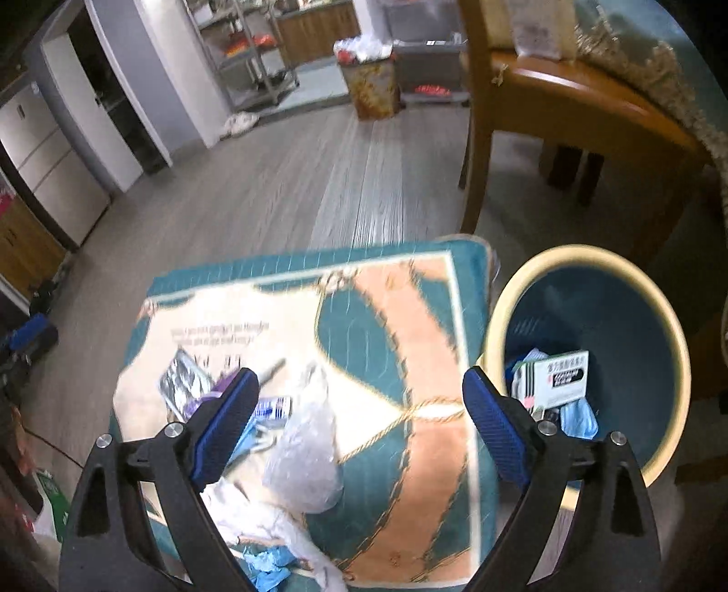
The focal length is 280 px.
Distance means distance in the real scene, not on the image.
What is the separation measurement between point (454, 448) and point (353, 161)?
0.911 meters

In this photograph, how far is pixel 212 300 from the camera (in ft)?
1.123

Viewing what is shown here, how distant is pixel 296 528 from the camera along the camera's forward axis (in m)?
0.178

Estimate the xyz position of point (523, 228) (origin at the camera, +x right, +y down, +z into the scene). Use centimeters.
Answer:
(39.7, -16.9, 58.6)

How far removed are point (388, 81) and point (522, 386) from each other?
1.164 meters

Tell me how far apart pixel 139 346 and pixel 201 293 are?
148mm

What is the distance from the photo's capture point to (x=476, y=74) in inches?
8.49

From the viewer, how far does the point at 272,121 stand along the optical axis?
139.2 cm

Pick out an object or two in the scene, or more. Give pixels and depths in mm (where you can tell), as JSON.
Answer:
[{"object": "yellow-rimmed blue bin", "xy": [605, 292]}, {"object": "foil packet", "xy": [182, 385], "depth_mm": 273}, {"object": "crumpled clear plastic bag", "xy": [305, 451]}, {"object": "white box", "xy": [560, 376], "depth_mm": 309}]

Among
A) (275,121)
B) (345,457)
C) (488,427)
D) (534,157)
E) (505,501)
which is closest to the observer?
(488,427)

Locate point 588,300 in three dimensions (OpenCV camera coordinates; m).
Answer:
(0.286, 0.003, 0.265)

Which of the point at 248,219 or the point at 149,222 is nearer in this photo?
the point at 248,219

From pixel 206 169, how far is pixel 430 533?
1.642 m

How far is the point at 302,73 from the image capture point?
2.254 m

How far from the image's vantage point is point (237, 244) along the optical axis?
77.0 cm

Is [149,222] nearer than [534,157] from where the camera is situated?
No

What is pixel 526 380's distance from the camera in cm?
31.5

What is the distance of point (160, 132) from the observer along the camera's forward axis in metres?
1.300
